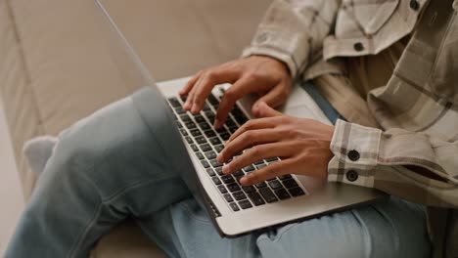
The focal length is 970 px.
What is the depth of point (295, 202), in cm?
143.8
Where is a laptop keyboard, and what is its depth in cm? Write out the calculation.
Pixel: (215, 144)
Endpoints: (171, 98), (272, 201)
Span in pixels = sqrt((272 - 171)^2 + (201 - 98)^2) = 144 px
Real span ≈ 22.6 cm
Distance = focal length * real span / span in pixels = 970 * 22.6 / 144 = 152.2 cm
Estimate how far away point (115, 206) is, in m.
1.538
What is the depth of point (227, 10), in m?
2.106
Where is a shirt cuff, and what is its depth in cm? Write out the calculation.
Pixel: (353, 154)
Endpoints: (351, 184), (356, 124)
Span in pixels = sqrt((356 - 351)^2 + (184 - 124)^2) = 60 px
Real span ≈ 9.0 cm
Distance = focal length * real span / span in pixels = 970 * 9.0 / 60 = 145.5 cm
